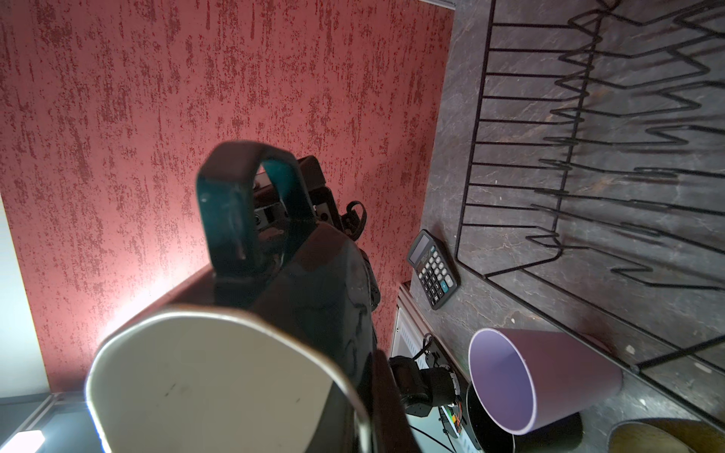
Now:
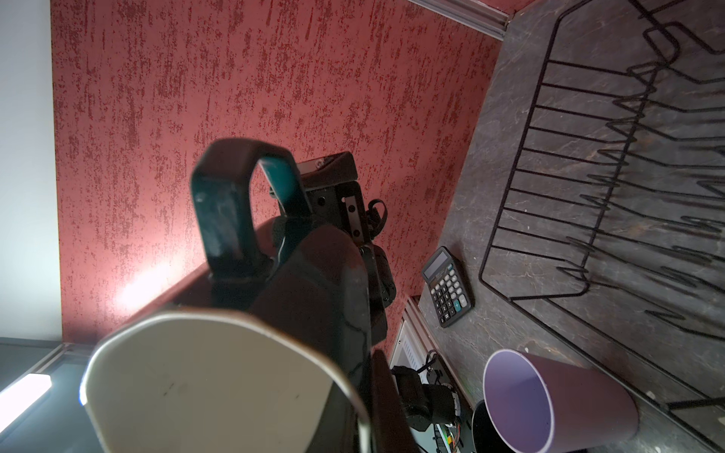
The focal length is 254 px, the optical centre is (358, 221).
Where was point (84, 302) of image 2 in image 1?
[66, 349]
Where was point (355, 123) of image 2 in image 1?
[317, 118]
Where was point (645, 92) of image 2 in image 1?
[592, 43]
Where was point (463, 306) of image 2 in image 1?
[450, 286]
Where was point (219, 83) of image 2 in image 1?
[167, 98]
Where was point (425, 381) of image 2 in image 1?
[424, 365]
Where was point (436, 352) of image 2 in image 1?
[431, 335]
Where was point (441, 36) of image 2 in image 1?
[393, 14]
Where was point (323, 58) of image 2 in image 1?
[273, 55]
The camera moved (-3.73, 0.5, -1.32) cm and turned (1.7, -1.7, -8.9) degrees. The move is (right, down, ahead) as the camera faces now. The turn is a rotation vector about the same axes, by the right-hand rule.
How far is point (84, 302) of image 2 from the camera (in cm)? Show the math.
Same point in image 1: (66, 349)
Lens distortion: small, but non-square pixels can throw off triangulation
Estimated depth: about 66.7 cm
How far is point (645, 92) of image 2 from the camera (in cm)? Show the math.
Same point in image 1: (592, 43)
Lens distortion: small, but non-square pixels can throw off triangulation
Estimated depth: about 29.9 cm
